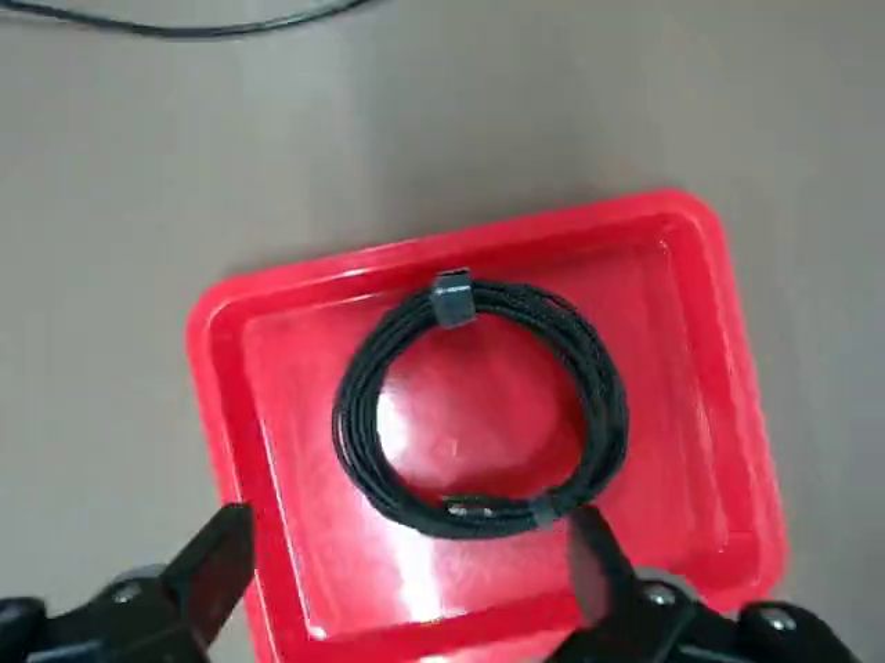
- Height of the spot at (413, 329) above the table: 1.8 cm
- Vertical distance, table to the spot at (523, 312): 2.9 cm
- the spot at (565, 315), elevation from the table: 3.0 cm
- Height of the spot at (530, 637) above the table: 2.7 cm
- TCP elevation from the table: 20.0 cm
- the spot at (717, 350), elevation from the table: 2.3 cm
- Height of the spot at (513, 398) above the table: 0.0 cm
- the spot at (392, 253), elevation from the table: 3.1 cm
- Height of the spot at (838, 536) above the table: 0.0 cm
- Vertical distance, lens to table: 35.5 cm
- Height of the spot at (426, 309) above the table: 2.1 cm
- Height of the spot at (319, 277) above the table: 3.1 cm
